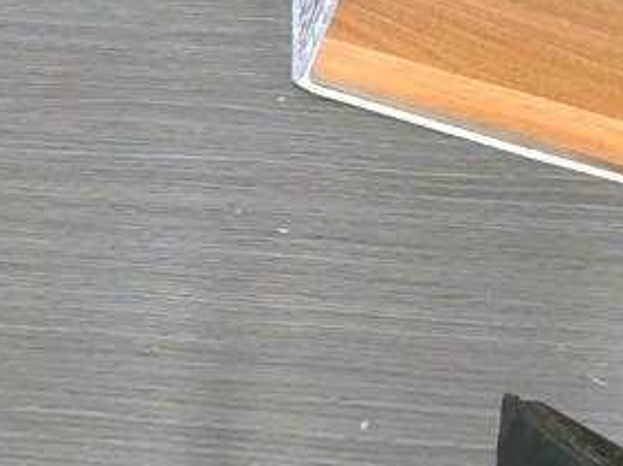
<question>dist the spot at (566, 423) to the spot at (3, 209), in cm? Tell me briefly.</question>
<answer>About 34.2 cm.</answer>
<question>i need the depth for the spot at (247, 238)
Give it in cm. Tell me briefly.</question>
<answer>41.5 cm from the camera.</answer>
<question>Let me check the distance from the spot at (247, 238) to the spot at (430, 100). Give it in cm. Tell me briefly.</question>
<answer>~10.0 cm</answer>
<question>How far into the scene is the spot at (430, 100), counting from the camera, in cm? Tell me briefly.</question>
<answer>I'd say 42.5 cm.</answer>
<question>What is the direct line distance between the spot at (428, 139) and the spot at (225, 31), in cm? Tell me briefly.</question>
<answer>Close to 10.8 cm.</answer>
